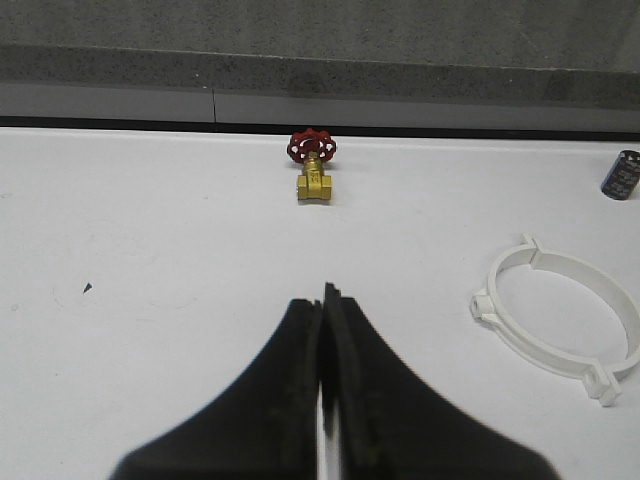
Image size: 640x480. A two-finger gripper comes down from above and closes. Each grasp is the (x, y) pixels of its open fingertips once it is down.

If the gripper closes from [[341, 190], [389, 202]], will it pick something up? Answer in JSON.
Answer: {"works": false, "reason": "misses"}

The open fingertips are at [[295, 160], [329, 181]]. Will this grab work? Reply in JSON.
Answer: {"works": false, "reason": "too_narrow"}

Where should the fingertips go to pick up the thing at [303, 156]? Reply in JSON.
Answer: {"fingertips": [[293, 170], [333, 173]]}

